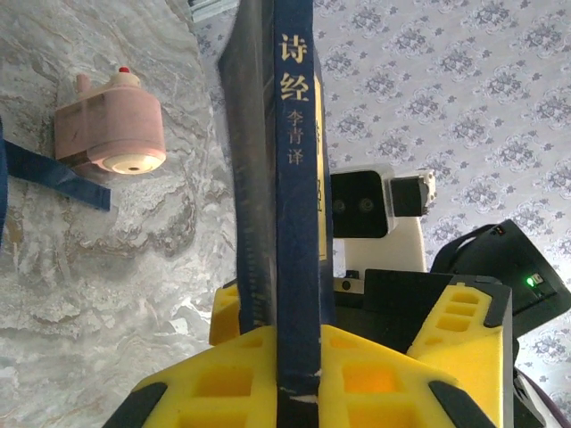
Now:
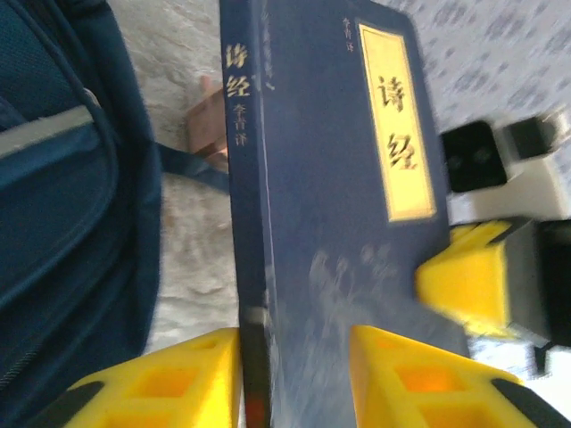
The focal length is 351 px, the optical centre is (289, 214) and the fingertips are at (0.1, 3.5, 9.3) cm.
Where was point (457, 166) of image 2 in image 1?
[340, 210]
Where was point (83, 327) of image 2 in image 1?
out of view
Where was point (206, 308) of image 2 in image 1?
[55, 340]
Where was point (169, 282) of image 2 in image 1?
[8, 309]
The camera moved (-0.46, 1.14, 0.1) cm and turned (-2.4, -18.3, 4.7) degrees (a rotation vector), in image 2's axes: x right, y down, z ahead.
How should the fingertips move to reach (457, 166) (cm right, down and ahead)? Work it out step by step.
Match in image 1: (340, 210)
Lens distortion: too large to triangulate
Depth by eye ≈ 21.8 cm
Right of the camera = (x - centre x) * depth / focal length = (457 - 289) * 21.8 / 351 = 10.4 cm
Down from the camera = (y - centre y) * depth / focal length = (166 - 214) * 21.8 / 351 = -3.0 cm
From the fingertips = (right, down, depth) - fingertips = (10.4, -3.0, 21.8) - (0.1, 3.5, 9.3) = (10.3, -6.5, 12.5) cm
Is that point where the fingertips would close? no
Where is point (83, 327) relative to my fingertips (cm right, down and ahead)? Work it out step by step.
Match in image 1: out of view, so can't triangulate
Depth by eye ≈ 17.8 cm
Right of the camera ≈ -10.6 cm
Down from the camera ≈ 5.8 cm
From the fingertips = (right, down, depth) - fingertips = (-10.6, 5.8, 17.8) - (0.1, 3.5, 9.3) = (-10.7, 2.3, 8.5) cm
Is that point where the fingertips would close? no
